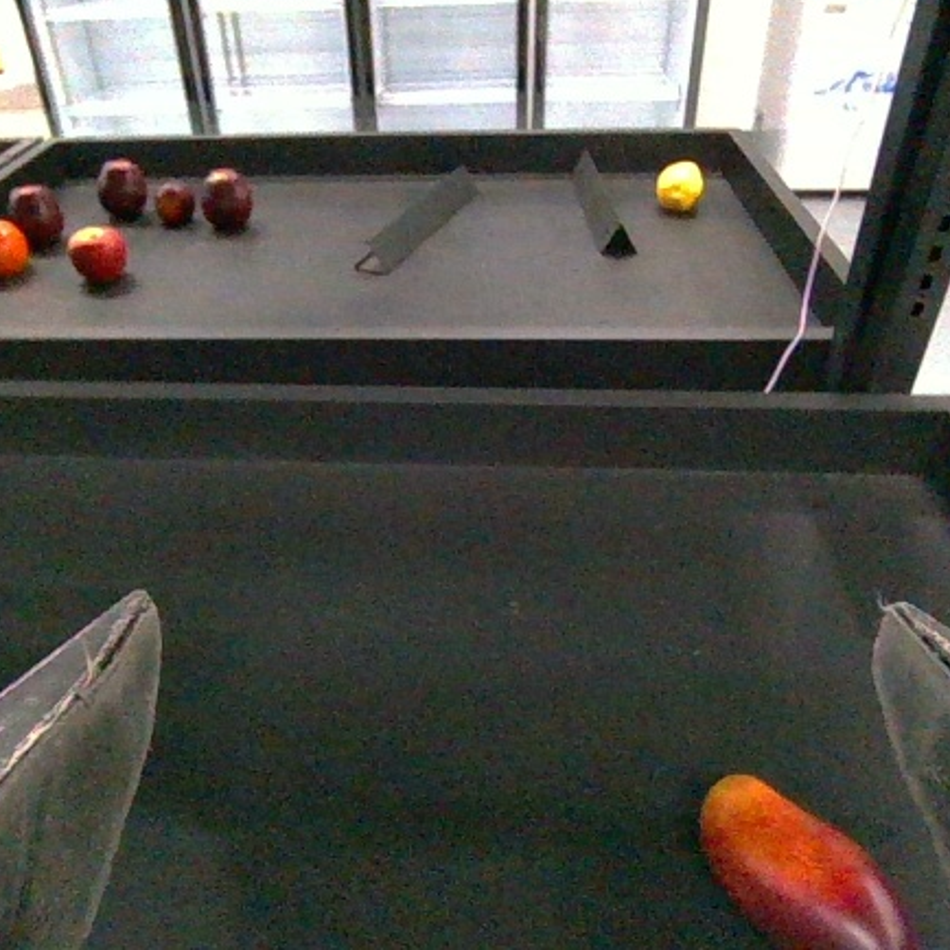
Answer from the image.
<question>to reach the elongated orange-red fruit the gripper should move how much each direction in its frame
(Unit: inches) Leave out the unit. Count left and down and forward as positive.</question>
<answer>(-6.6, +13.3, +7.5)</answer>
